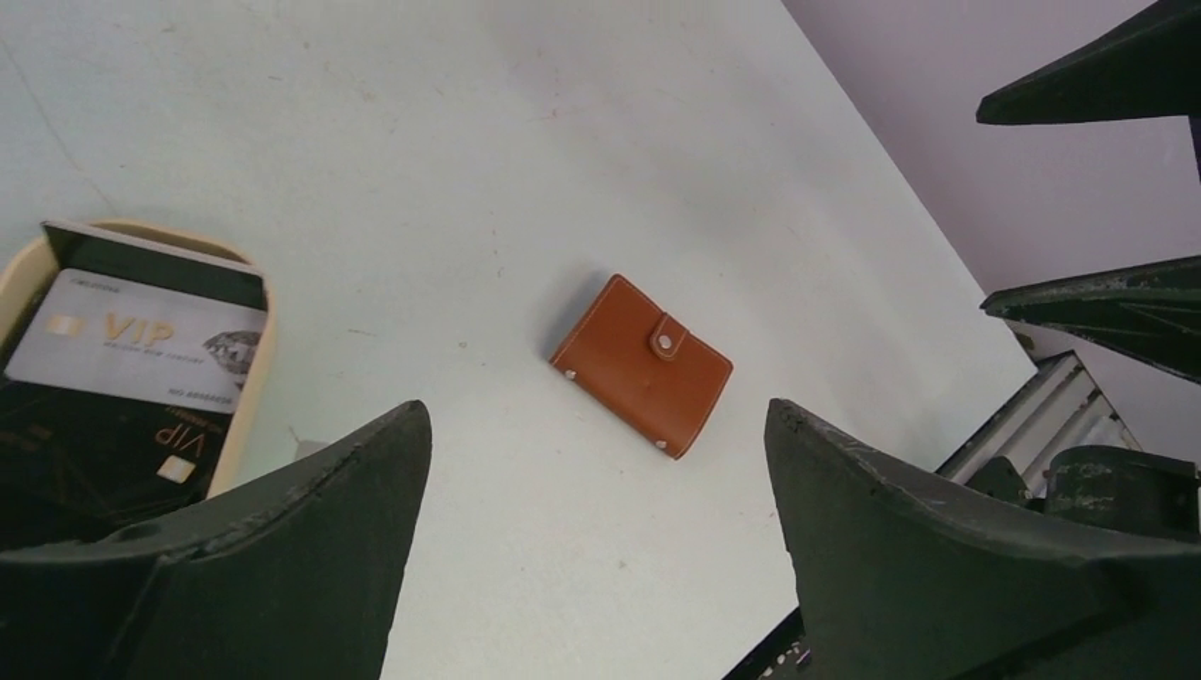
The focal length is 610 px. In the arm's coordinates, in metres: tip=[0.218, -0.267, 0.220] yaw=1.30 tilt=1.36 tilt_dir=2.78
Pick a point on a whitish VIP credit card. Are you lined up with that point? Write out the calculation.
Whitish VIP credit card: at (131, 340)
Going straight down, the gripper lands at: (439, 537)
Offset right in the picture ≈ -0.153 m
Offset up in the picture ≈ 0.072 m
Picture right, in the arm's axes = (cos(yaw), sin(yaw)) = (cos(1.30), sin(1.30)) = (0.267, 0.964)
Picture up, in the arm's axes = (-sin(yaw), cos(yaw)) = (-0.964, 0.267)
Move = offset right * picture right + offset up * picture up = -0.153 * (0.267, 0.964) + 0.072 * (-0.964, 0.267) = (-0.110, -0.128) m
Goal = tip + move = (0.218, -0.267) + (-0.110, -0.128) = (0.108, -0.395) m
Distance to move = sqrt((-0.110)^2 + (-0.128)^2) = 0.169 m
Lined up (within 0.02 m)? 0.169 >= 0.02, so no
